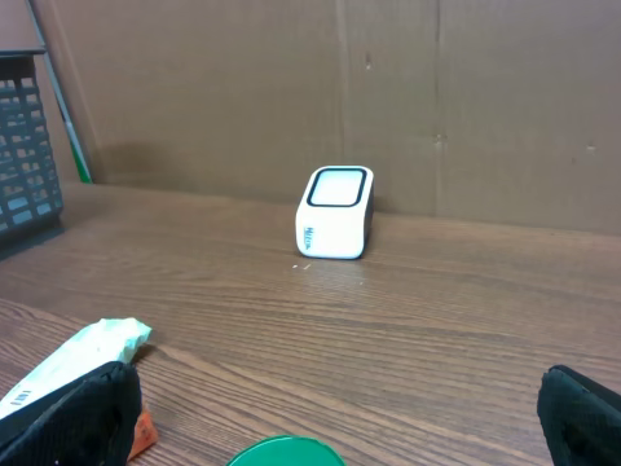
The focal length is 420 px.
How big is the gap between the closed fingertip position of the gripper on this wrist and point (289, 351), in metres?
0.308

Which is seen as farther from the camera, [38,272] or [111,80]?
[111,80]

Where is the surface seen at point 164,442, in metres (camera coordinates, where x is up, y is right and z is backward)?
(-0.154, -0.106, -0.316)

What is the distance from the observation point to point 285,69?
660 mm

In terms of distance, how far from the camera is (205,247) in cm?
61.8

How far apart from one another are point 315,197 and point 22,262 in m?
0.443

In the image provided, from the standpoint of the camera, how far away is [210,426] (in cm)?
32.4

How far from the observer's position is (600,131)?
48.4 centimetres

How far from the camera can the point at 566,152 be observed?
0.511 m

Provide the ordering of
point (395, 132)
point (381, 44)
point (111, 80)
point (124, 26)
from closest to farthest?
point (381, 44), point (395, 132), point (124, 26), point (111, 80)

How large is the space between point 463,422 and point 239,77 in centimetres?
61.7

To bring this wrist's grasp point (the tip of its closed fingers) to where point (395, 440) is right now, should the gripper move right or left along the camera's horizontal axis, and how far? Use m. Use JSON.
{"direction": "right", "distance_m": 0.053}

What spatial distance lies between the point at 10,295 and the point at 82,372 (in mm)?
264

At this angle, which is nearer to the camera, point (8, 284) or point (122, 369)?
point (122, 369)

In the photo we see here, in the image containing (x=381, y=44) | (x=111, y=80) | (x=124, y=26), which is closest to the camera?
(x=381, y=44)

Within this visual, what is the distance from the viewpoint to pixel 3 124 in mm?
608

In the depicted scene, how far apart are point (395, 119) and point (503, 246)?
0.236 metres

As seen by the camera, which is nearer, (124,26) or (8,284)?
(8,284)

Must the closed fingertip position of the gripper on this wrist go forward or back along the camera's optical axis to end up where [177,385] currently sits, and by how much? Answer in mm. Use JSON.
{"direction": "forward", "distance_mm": 275}

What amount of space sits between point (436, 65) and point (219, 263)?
15.43 inches

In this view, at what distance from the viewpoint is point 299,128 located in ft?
2.274

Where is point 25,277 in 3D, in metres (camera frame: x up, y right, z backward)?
(-0.060, -0.382, -0.590)

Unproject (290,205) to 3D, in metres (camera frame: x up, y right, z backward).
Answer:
(0.049, -0.033, -0.748)

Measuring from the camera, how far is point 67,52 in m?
0.895

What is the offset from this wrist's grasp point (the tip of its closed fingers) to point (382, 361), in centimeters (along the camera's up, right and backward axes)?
(-7.8, 5.7, -27.0)

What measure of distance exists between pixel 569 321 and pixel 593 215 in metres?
0.220

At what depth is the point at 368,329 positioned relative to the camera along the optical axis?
1.333 feet
